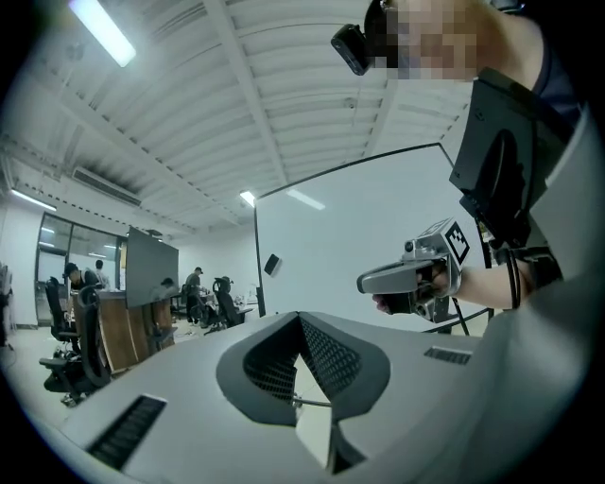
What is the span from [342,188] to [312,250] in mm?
362

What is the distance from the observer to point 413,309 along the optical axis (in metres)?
0.18

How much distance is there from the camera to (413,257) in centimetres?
19.7

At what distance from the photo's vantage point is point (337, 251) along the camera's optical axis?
2.192ft

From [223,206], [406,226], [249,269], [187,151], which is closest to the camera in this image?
[406,226]

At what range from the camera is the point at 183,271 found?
12.725 feet

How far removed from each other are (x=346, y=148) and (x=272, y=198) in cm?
198.5

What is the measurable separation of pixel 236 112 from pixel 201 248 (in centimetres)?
409.4

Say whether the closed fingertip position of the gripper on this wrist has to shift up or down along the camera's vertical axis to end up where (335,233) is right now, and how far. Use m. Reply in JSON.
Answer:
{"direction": "up", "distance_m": 0.080}

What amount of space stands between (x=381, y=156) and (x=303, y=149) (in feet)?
5.69

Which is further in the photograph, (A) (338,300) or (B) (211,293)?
(B) (211,293)

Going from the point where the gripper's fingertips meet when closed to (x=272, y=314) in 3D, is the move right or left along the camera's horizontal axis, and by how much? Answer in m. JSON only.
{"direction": "left", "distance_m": 0.163}

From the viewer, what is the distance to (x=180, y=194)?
2.41 meters

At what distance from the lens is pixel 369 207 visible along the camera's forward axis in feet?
2.10

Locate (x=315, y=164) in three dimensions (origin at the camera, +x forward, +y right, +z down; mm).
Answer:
(2421, 280, -1360)

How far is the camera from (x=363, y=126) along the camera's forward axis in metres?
1.64

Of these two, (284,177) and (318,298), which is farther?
(284,177)

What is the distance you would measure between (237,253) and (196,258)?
1.55 metres

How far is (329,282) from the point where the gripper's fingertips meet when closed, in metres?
0.59

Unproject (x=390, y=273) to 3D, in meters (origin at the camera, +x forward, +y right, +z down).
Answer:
(0.164, 0.118, 0.046)

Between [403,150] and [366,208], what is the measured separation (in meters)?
0.41

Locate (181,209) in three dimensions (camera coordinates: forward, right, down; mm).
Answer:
(2970, -2978, -735)

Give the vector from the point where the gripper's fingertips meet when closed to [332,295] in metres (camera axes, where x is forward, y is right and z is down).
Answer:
(0.536, 0.146, 0.220)

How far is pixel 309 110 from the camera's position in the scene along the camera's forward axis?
4.516ft

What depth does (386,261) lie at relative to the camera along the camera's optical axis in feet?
1.90

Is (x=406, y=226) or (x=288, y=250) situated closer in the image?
(x=406, y=226)

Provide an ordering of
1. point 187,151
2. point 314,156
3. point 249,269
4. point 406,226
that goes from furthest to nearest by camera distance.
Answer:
1. point 249,269
2. point 314,156
3. point 187,151
4. point 406,226
